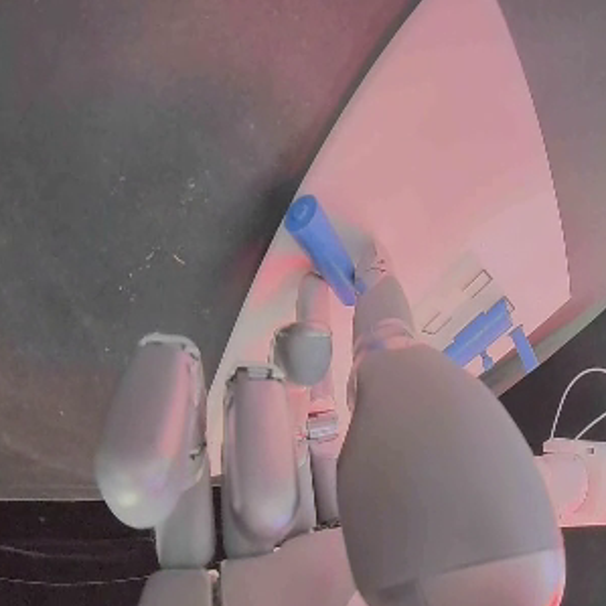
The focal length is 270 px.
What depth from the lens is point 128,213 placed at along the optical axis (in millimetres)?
94

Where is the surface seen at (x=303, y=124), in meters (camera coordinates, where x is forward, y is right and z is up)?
(0.093, -0.002, 0.051)

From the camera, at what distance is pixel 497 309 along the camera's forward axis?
0.170 m

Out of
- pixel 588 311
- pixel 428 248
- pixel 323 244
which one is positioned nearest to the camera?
pixel 323 244

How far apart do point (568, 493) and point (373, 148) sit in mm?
420

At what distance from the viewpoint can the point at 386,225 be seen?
12.5 centimetres

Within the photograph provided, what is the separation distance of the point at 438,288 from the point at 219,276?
0.435 ft

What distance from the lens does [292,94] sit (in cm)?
8.5

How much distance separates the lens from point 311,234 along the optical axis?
10.8cm

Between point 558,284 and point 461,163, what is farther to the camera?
point 558,284

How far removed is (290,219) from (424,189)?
6.2 centimetres

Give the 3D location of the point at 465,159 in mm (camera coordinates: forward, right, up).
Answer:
(107, 71, 57)

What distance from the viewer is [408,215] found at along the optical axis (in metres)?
0.124

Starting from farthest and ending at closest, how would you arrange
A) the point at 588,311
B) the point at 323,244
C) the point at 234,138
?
the point at 588,311 > the point at 323,244 > the point at 234,138

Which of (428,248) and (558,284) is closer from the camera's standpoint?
(428,248)

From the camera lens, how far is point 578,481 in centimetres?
20.7

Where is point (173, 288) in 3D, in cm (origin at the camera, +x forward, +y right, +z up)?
(12.3, -6.0, 0.7)

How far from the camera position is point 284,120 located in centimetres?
9.1

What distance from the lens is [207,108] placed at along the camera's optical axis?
8.1 cm

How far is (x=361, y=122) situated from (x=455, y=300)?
0.417ft

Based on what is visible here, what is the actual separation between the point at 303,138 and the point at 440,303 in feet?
0.426

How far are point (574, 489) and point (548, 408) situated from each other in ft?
1.523

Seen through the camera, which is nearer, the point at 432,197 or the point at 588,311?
the point at 432,197
